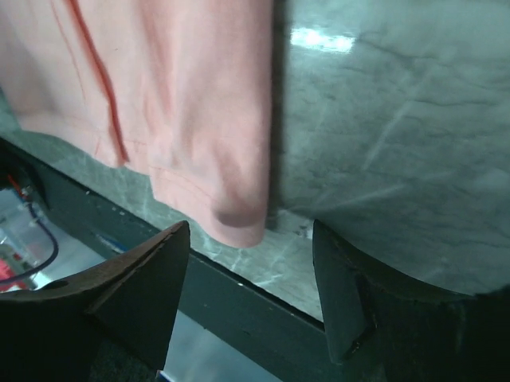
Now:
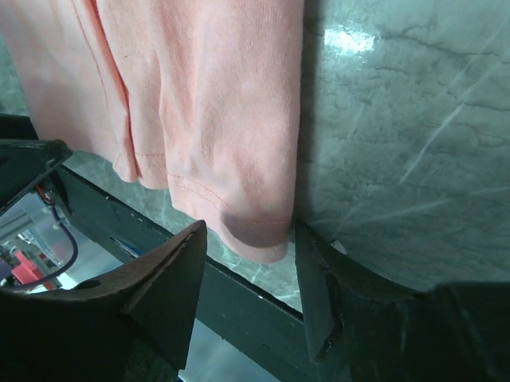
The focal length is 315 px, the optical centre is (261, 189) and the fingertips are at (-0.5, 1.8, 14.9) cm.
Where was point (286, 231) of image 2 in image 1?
[262, 218]
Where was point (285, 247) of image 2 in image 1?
[262, 233]
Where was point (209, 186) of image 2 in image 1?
[188, 177]
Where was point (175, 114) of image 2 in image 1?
[156, 109]
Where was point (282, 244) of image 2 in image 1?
[259, 231]
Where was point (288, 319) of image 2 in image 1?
[267, 305]
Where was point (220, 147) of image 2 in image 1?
[199, 139]
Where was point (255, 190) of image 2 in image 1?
[232, 179]
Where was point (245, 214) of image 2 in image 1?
[223, 202]
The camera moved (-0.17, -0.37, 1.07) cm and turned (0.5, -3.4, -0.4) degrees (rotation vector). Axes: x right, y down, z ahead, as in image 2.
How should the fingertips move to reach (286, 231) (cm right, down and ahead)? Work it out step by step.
In image 1: (262, 218)
Lens distortion: small
Corrected for the turn = (262, 218) rotated by (-0.5, 3.4, 0.4) degrees = (281, 221)
Shift in y = 221 - 231 = -10 px
Pixels from centre = 221 - 189 = 32 px
Depth = (focal length * move down - pixels from centre * move ahead) / shift = (315 * (-0.37) - 32 * 1.07) / (-10) = (-116.55 - 34.24) / (-10) = -150.79 / (-10) = 15.1 cm
Right of the camera = (x - centre x) * depth / focal length = (286 - 261) * 15.1 / 315 = 1.2 cm
Down from the camera = (y - centre y) * depth / focal length = (231 - 189) * 15.1 / 315 = 2.0 cm
From the fingertips = (right, down, depth) - fingertips = (1.2, 2.0, 15.1) - (-0.5, 1.8, 14.9) = (1.7, 0.2, 0.2) cm
Between the fingers? yes
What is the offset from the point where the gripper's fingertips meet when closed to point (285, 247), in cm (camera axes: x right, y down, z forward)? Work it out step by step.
In image 1: (262, 233)
Lens distortion: small
Corrected for the turn = (262, 233) rotated by (-0.5, 3.4, 0.4) degrees = (280, 236)
Shift in y = 236 - 247 = -11 px
Pixels from centre = 236 - 189 = 47 px
Depth = (focal length * move down - pixels from centre * move ahead) / shift = (315 * (-0.37) - 47 * 1.07) / (-11) = (-116.55 - 50.29) / (-11) = -166.84 / (-11) = 15.2 cm
Right of the camera = (x - centre x) * depth / focal length = (285 - 261) * 15.2 / 315 = 1.2 cm
Down from the camera = (y - centre y) * depth / focal length = (247 - 189) * 15.2 / 315 = 2.8 cm
From the fingertips = (right, down, depth) - fingertips = (1.2, 2.8, 15.2) - (-0.5, 1.8, 14.9) = (1.7, 1.0, 0.3) cm
Between the fingers? yes
